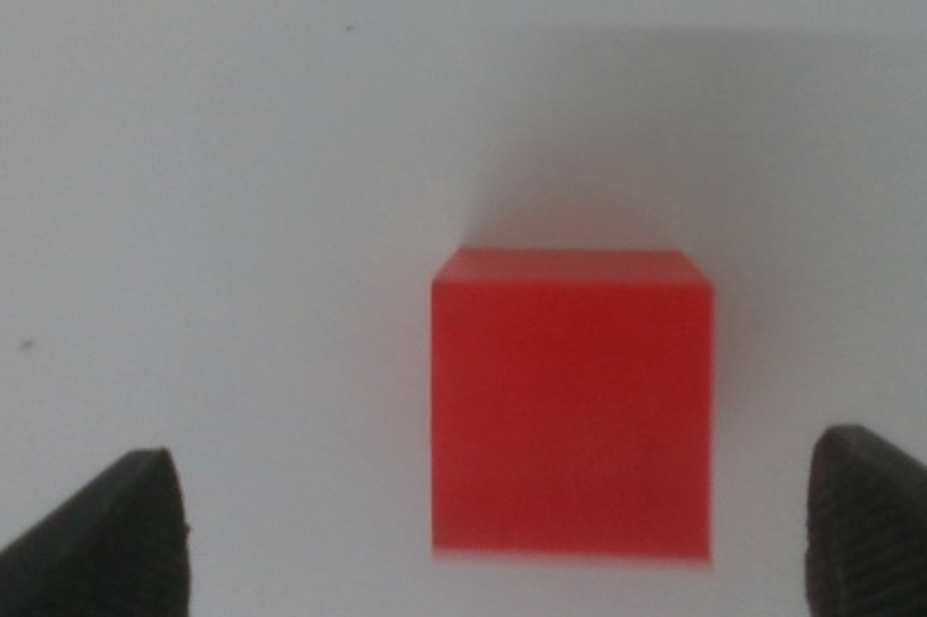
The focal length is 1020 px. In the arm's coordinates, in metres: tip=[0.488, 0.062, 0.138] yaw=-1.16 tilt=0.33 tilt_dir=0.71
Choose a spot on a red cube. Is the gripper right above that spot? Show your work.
Red cube: pixel (573, 403)
Spot straight below the gripper: (537, 406)
Gap right in the picture ≈ 0.006 m
Gap up in the picture ≈ 0.001 m
Picture right, in the arm's axes = (cos(yaw), sin(yaw)) = (cos(-1.16), sin(-1.16)) = (0.399, -0.917)
Picture up, in the arm's axes = (-sin(yaw), cos(yaw)) = (0.917, 0.399)
Move = gap right × picture right + gap up × picture up = 0.006 × (0.399, -0.917) + 0.001 × (0.917, 0.399) = (0.003, -0.005) m
Target = tip + move = (0.488, 0.062) + (0.003, -0.005) = (0.491, 0.057) m
Length of the move = √(0.003² + (-0.005)²) = 0.006 m
Lined up (within 0.02 m)? 0.006 < 0.02, so yes
